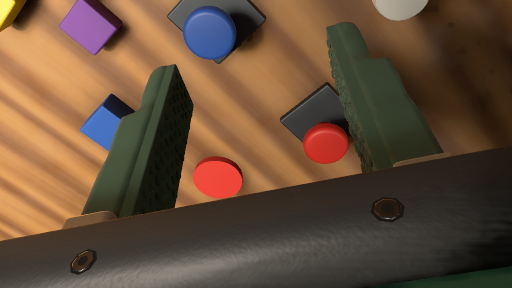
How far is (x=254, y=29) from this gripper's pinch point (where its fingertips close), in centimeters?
19.4

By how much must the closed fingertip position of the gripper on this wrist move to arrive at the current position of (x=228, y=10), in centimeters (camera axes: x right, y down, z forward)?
(-2.2, -8.1, 17.4)

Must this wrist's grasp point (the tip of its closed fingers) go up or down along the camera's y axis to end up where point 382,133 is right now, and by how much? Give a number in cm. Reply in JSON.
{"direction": "down", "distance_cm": 2.6}

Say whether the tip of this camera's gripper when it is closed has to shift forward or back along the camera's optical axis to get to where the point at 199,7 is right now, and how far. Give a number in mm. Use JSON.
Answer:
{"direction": "forward", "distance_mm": 143}

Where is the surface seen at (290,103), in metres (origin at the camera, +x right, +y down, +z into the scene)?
(0.033, -0.039, 0.379)

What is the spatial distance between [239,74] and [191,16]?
0.086 meters

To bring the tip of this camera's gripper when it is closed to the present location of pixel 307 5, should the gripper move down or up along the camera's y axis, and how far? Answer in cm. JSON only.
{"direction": "up", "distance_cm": 8.5}

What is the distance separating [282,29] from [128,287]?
30.4 cm

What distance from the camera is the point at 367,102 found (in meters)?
0.101

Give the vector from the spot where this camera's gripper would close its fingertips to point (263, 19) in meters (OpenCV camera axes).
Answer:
(0.006, -0.074, 0.177)

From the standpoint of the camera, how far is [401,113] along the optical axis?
0.307 ft

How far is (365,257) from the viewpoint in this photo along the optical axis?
0.178ft

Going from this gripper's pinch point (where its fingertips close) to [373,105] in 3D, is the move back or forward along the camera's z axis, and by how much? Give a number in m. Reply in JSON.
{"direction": "back", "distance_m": 0.052}

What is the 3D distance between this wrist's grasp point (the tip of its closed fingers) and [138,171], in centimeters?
6.6

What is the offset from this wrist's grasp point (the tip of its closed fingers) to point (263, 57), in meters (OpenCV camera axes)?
(0.007, -0.048, 0.203)

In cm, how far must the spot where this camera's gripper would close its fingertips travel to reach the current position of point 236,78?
22.0

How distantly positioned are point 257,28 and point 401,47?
0.125m

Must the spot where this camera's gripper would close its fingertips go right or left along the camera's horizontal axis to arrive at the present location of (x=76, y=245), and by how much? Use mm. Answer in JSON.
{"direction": "left", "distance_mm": 32}

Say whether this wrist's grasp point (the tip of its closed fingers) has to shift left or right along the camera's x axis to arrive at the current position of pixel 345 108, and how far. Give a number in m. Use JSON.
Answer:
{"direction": "right", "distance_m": 0.027}

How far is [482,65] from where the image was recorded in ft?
1.132
